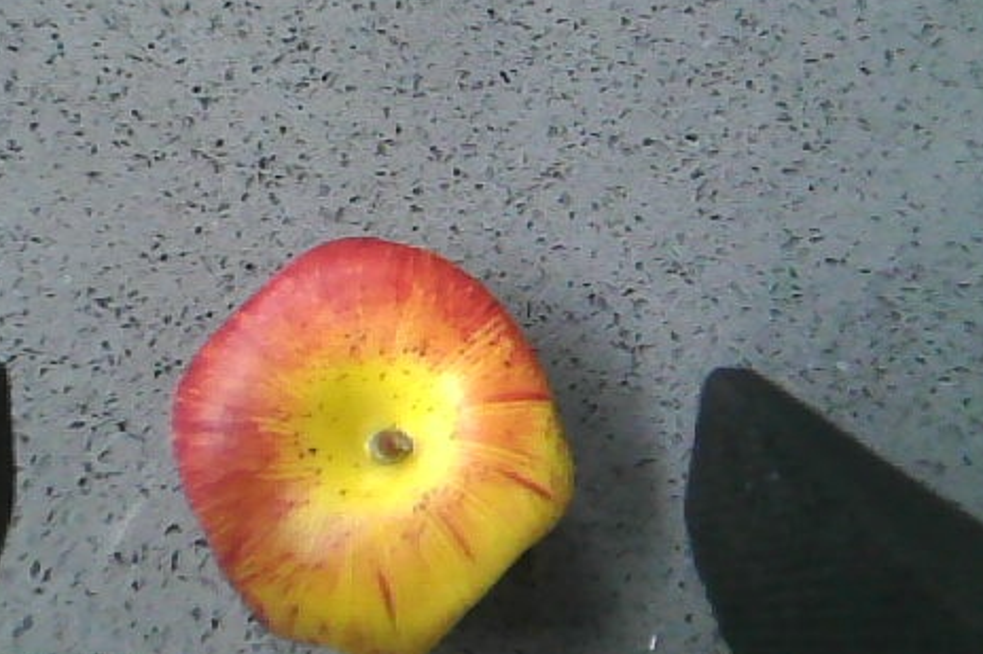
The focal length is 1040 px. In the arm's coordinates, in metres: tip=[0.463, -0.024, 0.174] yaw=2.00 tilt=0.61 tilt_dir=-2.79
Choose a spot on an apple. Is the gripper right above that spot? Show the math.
Apple: at (373, 453)
Where the gripper would land: (334, 437)
Offset right in the image ~ 0.006 m
Offset up in the image ~ -0.003 m
Image right, in the arm's axes = (cos(yaw), sin(yaw)) = (cos(2.00), sin(2.00)) = (-0.416, 0.909)
Image up, in the arm's axes = (-sin(yaw), cos(yaw)) = (-0.909, -0.416)
Move = offset right * image right + offset up * image up = 0.006 * (-0.416, 0.909) + (-0.003) * (-0.909, -0.416) = (0.000, 0.007) m
New position = tip + move = (0.463, -0.024) + (0.000, 0.007) = (0.463, -0.017) m
Length of the move = sqrt(0.000**2 + 0.007**2) = 0.007 m
Lined up (within 0.02 m)? 0.007 < 0.02, so yes
